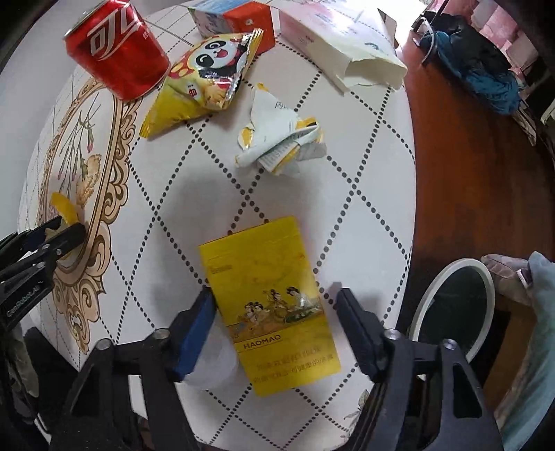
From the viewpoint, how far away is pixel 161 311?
0.127 meters

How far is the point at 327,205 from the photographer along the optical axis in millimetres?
123

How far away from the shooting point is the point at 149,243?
131 mm

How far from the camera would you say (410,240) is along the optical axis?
11.9 centimetres

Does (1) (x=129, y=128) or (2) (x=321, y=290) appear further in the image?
(1) (x=129, y=128)

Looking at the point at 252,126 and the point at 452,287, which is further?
the point at 452,287

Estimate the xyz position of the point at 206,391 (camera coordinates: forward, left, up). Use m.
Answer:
(0.121, 0.051, -0.115)

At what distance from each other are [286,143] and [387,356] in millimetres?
117

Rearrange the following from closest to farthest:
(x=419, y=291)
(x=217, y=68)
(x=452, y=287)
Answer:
(x=217, y=68) → (x=419, y=291) → (x=452, y=287)

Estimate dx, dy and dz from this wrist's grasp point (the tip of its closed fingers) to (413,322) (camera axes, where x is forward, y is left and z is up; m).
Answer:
(0.138, -0.216, -0.101)

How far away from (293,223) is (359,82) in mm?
127

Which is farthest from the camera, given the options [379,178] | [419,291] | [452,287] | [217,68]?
[452,287]

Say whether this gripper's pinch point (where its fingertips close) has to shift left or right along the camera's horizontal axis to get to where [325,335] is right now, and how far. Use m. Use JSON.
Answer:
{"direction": "right", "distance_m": 0.027}

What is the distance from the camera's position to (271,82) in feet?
0.430

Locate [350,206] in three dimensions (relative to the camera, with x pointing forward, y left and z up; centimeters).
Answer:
(12.2, -4.5, 1.7)

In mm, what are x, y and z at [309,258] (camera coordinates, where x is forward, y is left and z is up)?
(121, -19, -13)

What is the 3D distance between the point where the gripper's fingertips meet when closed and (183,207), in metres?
0.082

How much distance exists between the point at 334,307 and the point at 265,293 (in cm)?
4.2

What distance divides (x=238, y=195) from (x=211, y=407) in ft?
0.523

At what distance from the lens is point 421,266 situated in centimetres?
52.1

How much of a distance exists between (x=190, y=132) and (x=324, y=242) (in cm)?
12.0

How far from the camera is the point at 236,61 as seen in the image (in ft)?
0.323

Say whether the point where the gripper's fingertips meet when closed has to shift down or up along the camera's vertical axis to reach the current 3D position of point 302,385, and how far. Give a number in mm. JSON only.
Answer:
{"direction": "down", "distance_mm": 64}

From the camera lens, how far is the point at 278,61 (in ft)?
0.434

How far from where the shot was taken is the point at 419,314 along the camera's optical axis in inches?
10.38

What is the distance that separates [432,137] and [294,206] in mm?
743

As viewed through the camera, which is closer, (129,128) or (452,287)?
(129,128)
